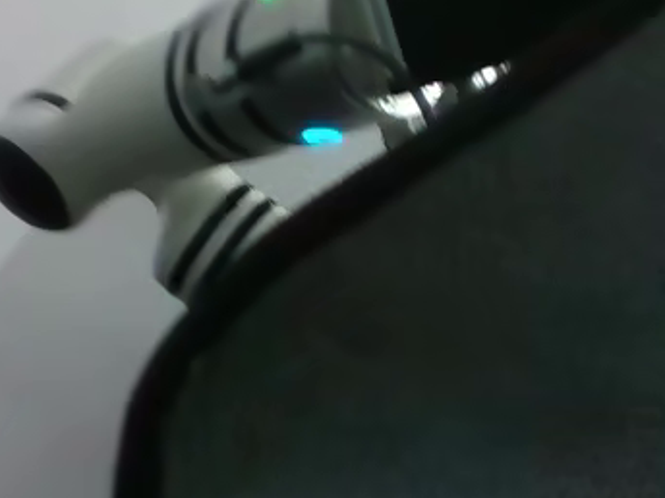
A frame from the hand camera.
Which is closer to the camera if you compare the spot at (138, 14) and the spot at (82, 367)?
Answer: the spot at (138, 14)
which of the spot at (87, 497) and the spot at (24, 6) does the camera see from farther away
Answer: the spot at (87, 497)
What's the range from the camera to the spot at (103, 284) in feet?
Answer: around 4.2 ft
